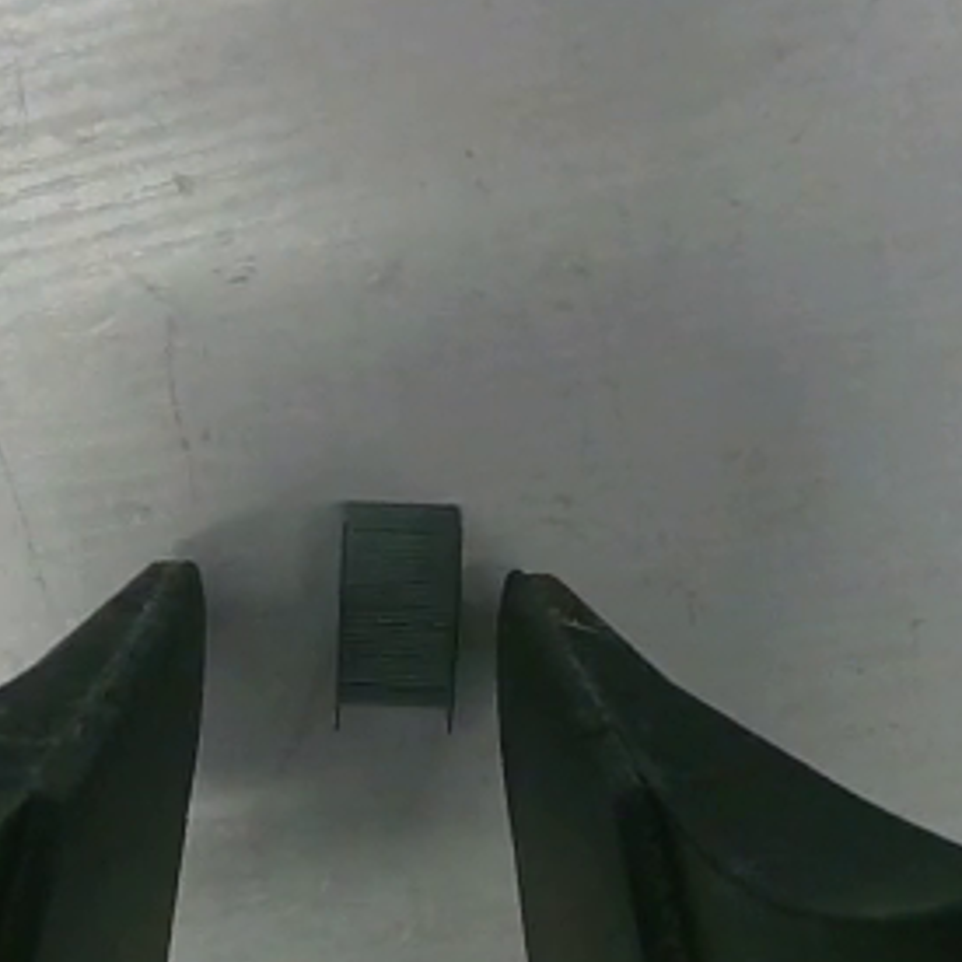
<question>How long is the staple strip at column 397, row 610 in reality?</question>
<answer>about 0.023 m</answer>
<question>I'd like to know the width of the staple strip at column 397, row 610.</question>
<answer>about 0.013 m</answer>
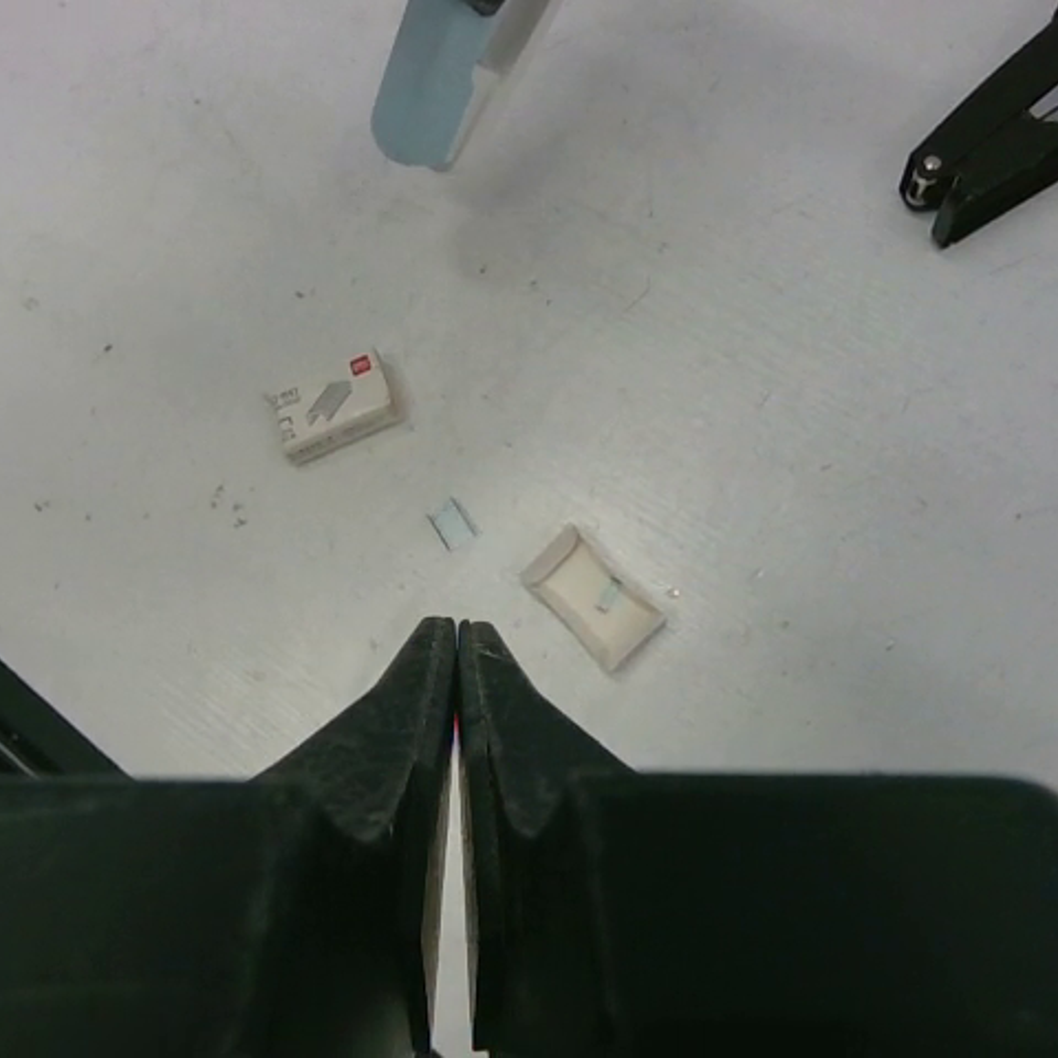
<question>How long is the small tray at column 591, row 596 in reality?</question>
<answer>about 0.052 m</answer>
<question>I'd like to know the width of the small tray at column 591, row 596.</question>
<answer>about 0.029 m</answer>
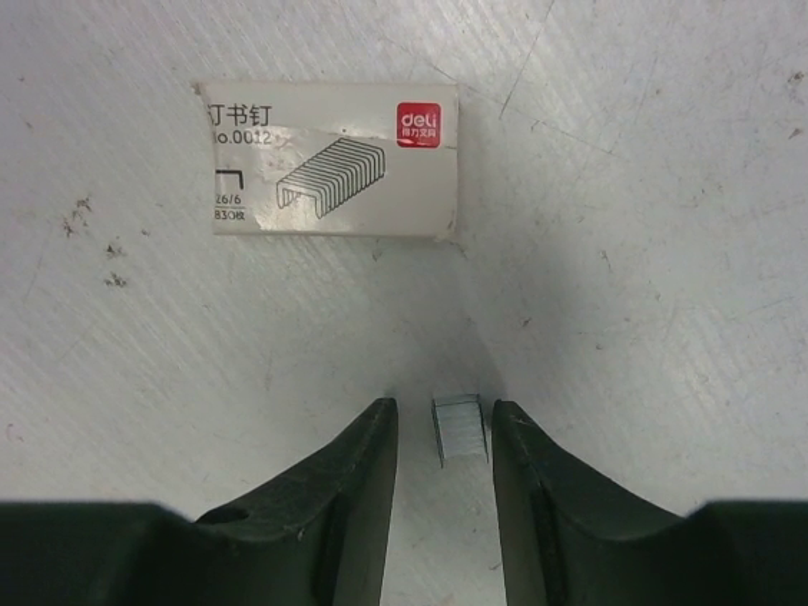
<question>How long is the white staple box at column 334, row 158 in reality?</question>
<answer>about 0.048 m</answer>
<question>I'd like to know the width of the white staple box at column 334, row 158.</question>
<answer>about 0.029 m</answer>
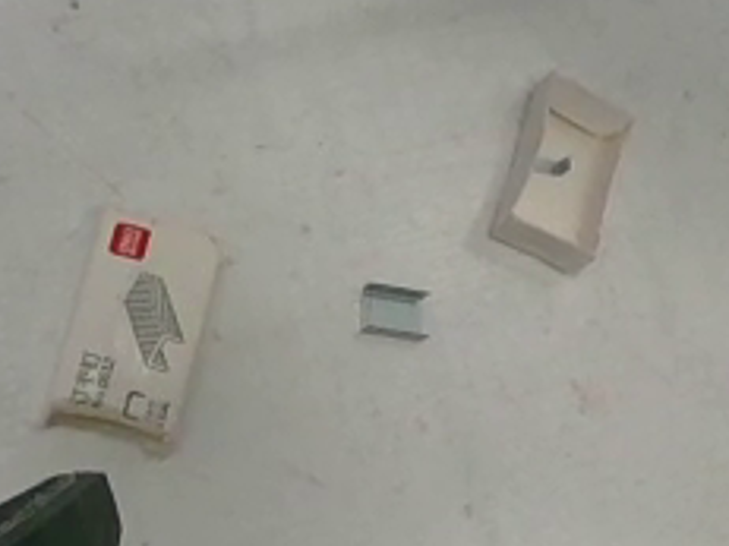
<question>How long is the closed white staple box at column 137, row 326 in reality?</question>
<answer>about 0.050 m</answer>
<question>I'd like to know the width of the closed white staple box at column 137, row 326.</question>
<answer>about 0.030 m</answer>
